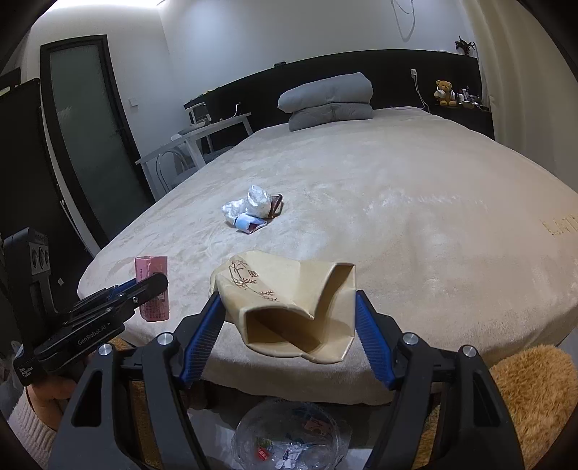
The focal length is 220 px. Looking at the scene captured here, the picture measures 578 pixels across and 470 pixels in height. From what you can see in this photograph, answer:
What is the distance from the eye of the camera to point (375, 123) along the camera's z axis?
3.374 feet

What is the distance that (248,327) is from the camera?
100 millimetres

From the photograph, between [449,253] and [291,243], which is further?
[291,243]

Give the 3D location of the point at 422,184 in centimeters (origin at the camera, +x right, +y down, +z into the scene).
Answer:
(26.8, -10.9, 36.8)

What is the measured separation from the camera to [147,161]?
1.286 metres

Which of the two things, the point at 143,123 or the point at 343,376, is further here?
the point at 143,123

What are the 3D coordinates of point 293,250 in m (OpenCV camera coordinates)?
(0.010, 0.015, 0.314)

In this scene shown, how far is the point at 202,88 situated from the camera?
1.794m

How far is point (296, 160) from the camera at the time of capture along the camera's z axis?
2.273 ft

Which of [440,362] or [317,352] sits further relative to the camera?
[317,352]

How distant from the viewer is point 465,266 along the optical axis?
0.206 metres

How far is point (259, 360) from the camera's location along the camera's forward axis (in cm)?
23.3

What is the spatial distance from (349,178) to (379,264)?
27.3 cm

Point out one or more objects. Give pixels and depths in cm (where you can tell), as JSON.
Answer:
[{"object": "clear bag-lined bin", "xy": [289, 439]}, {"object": "dark wrapper", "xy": [276, 205], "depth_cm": 44.0}, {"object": "crumpled beige paper bag", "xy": [289, 307], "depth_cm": 9.8}, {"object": "brown fluffy rug", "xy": [531, 383]}]

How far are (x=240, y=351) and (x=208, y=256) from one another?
18.3 centimetres

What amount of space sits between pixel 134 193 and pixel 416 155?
1.792m

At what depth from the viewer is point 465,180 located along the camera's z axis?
33.9 centimetres

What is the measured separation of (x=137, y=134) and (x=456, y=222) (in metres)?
2.042
